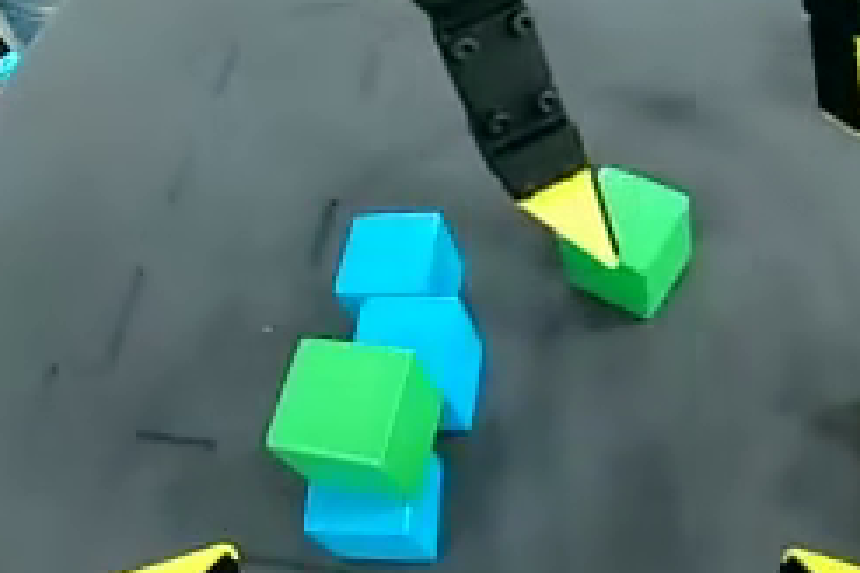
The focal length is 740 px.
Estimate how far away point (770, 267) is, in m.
0.230
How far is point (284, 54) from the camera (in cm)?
34.2
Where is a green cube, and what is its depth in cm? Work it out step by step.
Position in the image: (358, 407)
Edges: (276, 403), (435, 428)
Apparent span = √((435 - 276)² + (428 - 403)²) = 161 px
True span ≈ 3.9 cm
Depth = focal length × true span / apparent span = 740 × 3.9 / 161 = 17.9 cm
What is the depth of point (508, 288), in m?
0.244
